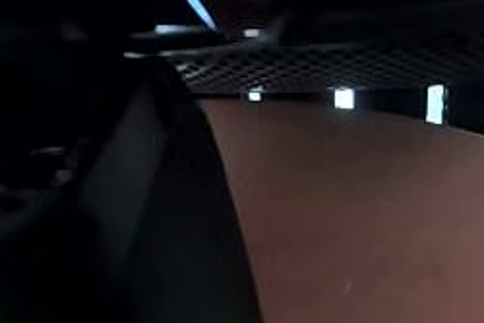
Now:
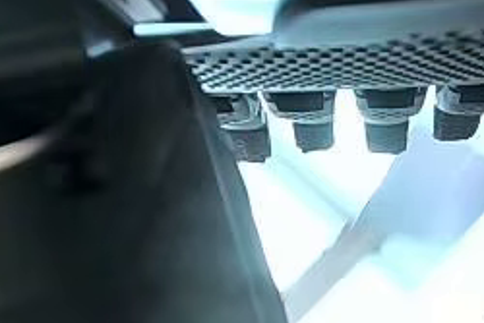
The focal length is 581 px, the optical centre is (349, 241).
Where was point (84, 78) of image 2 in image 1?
on the gripper
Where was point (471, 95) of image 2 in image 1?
on the gripper
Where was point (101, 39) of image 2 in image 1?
on the gripper
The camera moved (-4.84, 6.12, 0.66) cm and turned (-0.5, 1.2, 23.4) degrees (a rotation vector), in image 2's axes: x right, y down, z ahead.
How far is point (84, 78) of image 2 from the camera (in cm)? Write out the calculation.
Same point in image 1: it moves with the camera, so can't triangulate
Estimated depth ≈ 5.1 cm
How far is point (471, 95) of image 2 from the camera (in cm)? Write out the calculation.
Same point in image 1: it moves with the camera, so can't triangulate
Estimated depth ≈ 11.1 cm
